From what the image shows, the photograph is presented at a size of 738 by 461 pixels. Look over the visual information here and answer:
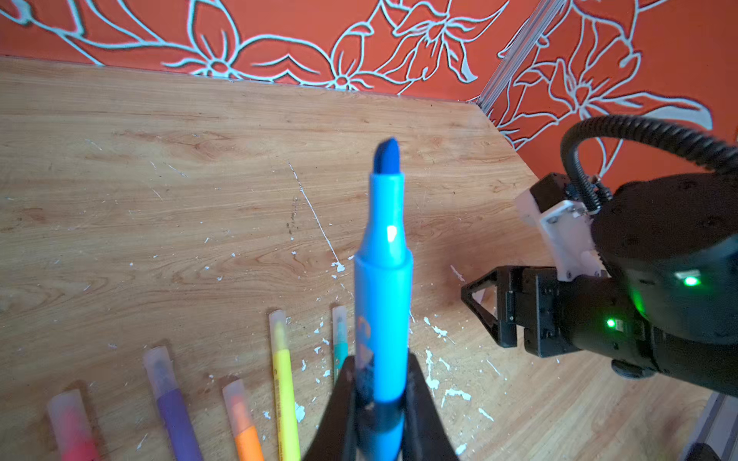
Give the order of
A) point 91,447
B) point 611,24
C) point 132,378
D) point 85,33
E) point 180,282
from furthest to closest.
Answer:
point 611,24 → point 85,33 → point 180,282 → point 132,378 → point 91,447

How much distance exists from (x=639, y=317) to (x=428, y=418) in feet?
0.686

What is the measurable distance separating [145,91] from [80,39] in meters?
0.085

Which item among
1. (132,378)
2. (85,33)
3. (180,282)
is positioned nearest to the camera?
(132,378)

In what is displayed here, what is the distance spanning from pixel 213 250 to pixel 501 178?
1.792 ft

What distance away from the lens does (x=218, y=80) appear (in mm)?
438

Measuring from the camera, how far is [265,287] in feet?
0.910

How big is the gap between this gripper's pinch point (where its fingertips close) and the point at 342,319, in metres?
0.191

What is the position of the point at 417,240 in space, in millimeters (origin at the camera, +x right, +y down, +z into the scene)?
(65, 24, 386)

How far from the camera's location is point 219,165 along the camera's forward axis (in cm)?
34.3

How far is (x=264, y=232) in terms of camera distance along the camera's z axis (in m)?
0.311

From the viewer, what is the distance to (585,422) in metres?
0.313

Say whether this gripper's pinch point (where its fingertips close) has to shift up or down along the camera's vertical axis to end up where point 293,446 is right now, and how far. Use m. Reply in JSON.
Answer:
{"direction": "down", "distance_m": 0.118}

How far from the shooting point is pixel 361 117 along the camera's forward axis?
0.516 metres

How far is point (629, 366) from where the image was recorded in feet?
0.648

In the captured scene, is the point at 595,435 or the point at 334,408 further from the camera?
the point at 595,435

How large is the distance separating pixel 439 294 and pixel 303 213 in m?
0.208

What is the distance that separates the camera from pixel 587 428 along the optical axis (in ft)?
1.015

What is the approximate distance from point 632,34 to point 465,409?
2.376ft

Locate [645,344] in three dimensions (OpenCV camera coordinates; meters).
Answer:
(0.188, 0.078, 0.178)

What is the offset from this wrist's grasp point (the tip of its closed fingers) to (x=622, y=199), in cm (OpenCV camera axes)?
(14.5, -6.3, 5.6)

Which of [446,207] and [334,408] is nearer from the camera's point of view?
[334,408]

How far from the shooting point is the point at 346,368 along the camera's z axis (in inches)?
2.99

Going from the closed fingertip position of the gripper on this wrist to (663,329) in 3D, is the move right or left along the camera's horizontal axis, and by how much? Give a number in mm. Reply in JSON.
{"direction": "right", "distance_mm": 174}

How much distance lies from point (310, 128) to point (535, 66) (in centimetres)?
61.9

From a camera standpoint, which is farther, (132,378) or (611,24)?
(611,24)

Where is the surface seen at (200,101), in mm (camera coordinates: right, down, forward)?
(-266, -175, 397)
